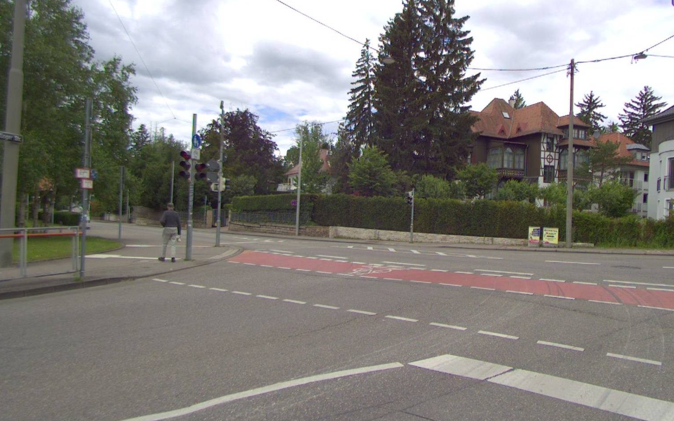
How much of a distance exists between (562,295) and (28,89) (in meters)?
21.0

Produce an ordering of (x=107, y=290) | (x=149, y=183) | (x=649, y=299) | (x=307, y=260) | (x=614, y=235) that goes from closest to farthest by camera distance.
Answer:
1. (x=649, y=299)
2. (x=107, y=290)
3. (x=307, y=260)
4. (x=614, y=235)
5. (x=149, y=183)

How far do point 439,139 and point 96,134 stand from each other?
98.2 feet

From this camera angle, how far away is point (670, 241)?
22.1m

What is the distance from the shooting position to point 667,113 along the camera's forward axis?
34853mm

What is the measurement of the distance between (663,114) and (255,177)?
4333cm

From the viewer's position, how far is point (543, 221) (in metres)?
25.1

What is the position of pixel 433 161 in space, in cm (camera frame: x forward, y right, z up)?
(4075, 918, 447)

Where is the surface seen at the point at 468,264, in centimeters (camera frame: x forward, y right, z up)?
(1172, 360, -144)

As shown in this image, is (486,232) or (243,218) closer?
(486,232)

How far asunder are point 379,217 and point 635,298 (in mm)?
24113

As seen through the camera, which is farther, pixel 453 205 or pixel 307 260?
pixel 453 205

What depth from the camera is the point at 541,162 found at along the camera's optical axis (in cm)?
4931

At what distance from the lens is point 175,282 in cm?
925

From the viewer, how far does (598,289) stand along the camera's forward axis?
8.05 m

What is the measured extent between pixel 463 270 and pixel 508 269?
3.94 ft

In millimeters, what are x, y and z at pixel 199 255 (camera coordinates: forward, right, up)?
(13643, -4171, -1328)

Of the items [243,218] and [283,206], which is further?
[243,218]

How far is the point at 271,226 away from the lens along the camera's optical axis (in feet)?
124

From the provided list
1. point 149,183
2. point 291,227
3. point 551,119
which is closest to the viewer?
point 291,227

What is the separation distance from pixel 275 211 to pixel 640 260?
29.2 meters

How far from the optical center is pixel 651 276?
9.72m

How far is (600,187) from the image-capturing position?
33298mm
